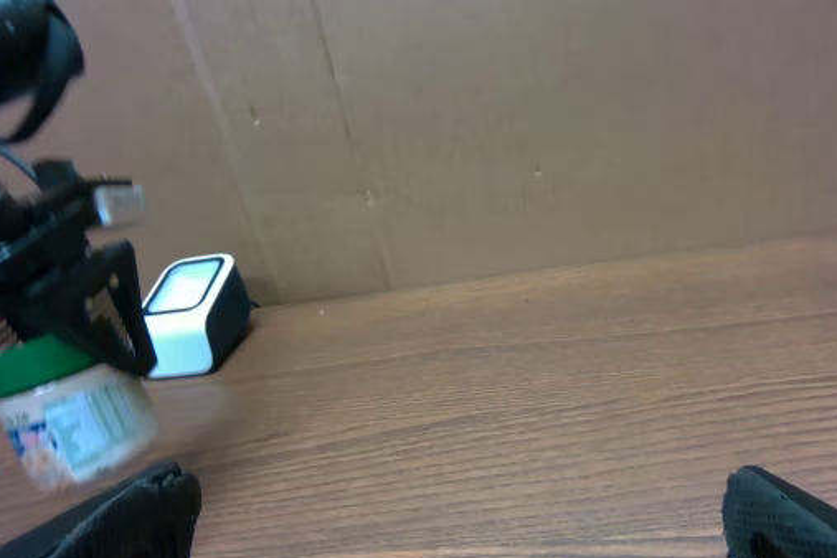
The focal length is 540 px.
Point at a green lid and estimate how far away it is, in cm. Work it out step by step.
Position in the image: (43, 360)
Endpoints: (27, 342), (41, 383)
Size in the image = √((41 − 27)² + (383 − 342)²) = 43 px
True size ≈ 2.2 cm
Distance from the camera = focal length × true size ÷ size in the image = 540 × 2.2 ÷ 43 = 27.6 cm
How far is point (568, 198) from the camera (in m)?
0.595
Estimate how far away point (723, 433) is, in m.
0.346
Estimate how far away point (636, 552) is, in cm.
28.1
